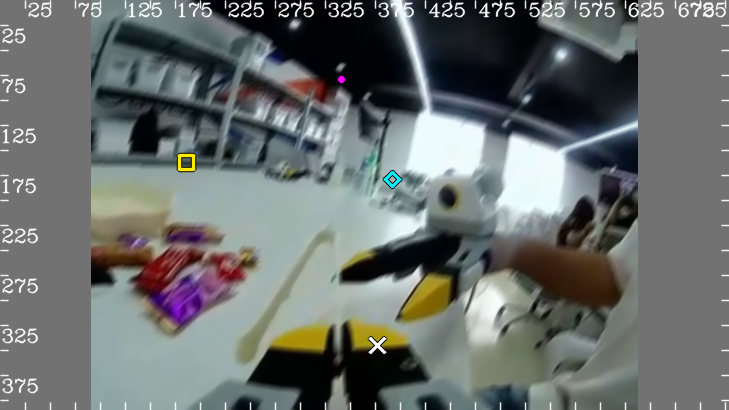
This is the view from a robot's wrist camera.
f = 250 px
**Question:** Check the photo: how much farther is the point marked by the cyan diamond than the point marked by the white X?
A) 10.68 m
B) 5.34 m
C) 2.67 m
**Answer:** B

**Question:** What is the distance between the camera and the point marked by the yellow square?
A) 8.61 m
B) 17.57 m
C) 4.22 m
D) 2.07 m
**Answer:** D

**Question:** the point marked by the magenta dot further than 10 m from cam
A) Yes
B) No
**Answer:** B

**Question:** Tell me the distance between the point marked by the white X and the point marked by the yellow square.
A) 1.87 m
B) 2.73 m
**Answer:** B

